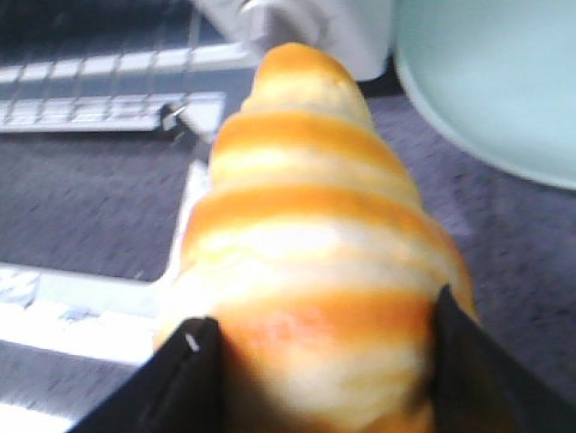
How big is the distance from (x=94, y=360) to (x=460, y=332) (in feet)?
0.86

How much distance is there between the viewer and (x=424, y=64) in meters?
0.29

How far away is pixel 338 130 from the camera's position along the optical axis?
0.396 ft

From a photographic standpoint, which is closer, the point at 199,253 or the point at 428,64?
the point at 199,253

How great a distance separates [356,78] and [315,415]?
0.21 metres

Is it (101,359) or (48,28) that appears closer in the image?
(101,359)

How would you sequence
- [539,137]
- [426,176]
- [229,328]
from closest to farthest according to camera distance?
[229,328] < [539,137] < [426,176]

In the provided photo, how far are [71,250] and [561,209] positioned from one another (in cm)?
27.6

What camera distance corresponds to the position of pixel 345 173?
0.12m

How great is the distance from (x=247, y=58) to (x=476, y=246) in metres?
0.14

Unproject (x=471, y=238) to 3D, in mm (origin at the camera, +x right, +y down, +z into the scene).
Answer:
(83, 10, 266)

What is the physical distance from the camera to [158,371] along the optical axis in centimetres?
9.2

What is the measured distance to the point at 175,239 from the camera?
0.34 meters

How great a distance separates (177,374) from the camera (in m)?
0.09

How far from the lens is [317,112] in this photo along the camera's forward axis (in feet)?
0.41

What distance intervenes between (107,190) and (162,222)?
5.3 cm

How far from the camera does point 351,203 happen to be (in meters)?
0.11

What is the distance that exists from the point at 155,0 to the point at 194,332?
1.067 feet

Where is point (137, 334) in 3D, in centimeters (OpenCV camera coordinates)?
(-7.3, 5.7, 29.2)

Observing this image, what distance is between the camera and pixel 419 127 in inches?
11.69

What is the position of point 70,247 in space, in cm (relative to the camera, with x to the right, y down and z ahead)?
(-13.3, 1.9, 36.9)

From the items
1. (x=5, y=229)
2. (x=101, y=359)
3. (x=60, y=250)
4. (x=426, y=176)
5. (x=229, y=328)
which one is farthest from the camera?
(x=5, y=229)
